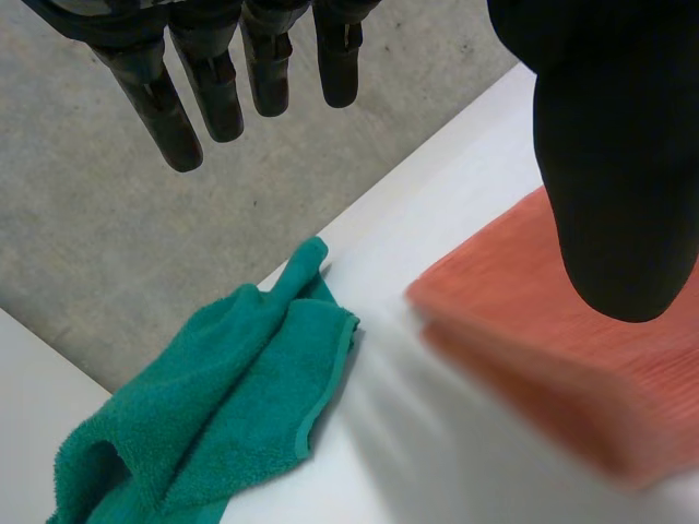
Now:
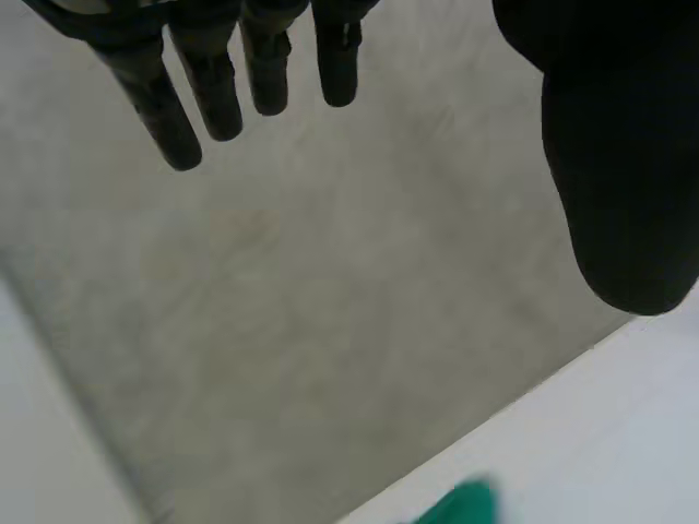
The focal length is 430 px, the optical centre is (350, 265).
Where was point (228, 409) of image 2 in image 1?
[96, 232]
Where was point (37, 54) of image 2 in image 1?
out of view
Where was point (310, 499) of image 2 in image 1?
[197, 299]
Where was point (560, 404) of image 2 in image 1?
[401, 179]
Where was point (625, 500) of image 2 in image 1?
[414, 226]
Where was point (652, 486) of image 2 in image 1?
[434, 211]
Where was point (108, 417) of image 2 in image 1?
out of view
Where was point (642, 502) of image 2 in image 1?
[424, 223]
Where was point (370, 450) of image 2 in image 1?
[243, 249]
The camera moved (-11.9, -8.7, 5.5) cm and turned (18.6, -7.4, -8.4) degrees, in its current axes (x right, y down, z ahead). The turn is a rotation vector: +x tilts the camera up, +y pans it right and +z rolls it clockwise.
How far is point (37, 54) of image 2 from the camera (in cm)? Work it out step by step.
In image 1: out of view, so can't triangulate
Depth ~ 57.0 cm
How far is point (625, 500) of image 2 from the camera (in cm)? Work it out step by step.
In image 1: (414, 226)
Lens distortion: small
With the camera's turn undone = (414, 226) rotated by (-18.6, 7.4, 8.4) degrees = (470, 383)
Shift in x = 470 - 625 = -155 px
Pixels from centre = 470 - 350 = 120 px
Depth = (focal length * move right - pixels from centre * move ahead) / shift = (430 * (-11.9) - 120 * 5.5) / (-155) = (-5117 - 660) / (-155) = -5777 / (-155) = 37.3 cm
